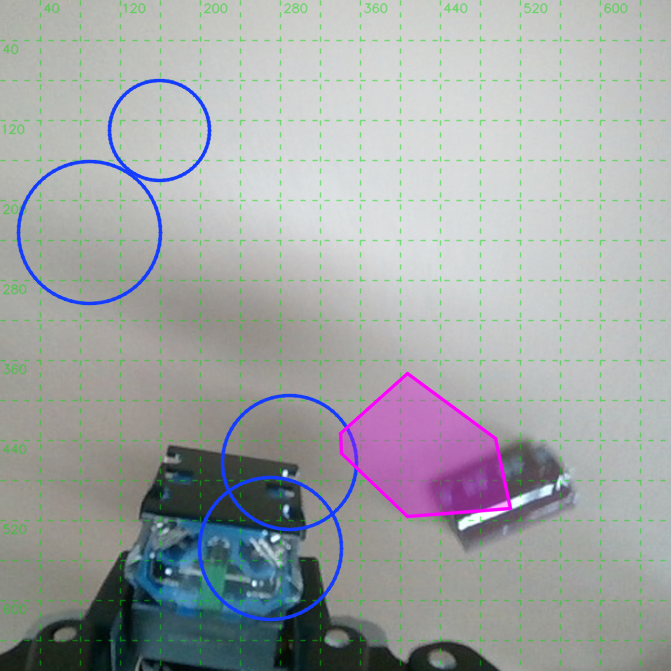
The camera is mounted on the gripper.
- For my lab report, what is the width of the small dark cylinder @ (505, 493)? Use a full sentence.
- The small dark cylinder @ (505, 493) has a width of 3.4 centimetres.
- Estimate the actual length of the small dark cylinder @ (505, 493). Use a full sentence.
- Measured along its longest side, the small dark cylinder @ (505, 493) is about 5.3 centimetres.
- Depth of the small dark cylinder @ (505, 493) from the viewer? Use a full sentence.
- The estimated depth of the small dark cylinder @ (505, 493) from the camera is 24.9 centimetres.
